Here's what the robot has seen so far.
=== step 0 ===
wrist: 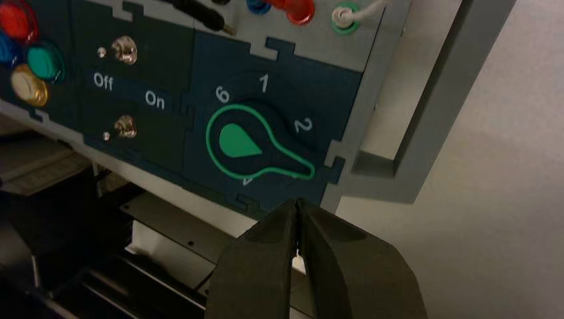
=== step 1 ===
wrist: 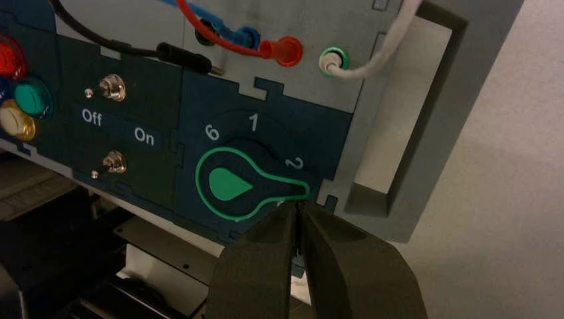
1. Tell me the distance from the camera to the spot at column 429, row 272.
24.3 cm
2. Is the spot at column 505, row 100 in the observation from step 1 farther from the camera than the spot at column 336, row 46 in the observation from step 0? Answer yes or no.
Yes
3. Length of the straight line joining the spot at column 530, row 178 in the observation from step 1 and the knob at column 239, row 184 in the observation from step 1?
20.2 cm
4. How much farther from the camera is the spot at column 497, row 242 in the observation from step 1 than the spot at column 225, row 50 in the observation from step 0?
5.5 cm
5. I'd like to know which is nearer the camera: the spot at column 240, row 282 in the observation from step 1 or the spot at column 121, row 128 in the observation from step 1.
The spot at column 240, row 282 in the observation from step 1
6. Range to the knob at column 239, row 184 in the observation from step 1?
14.8 cm
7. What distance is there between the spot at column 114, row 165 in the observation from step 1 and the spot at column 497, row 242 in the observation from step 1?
29.3 cm
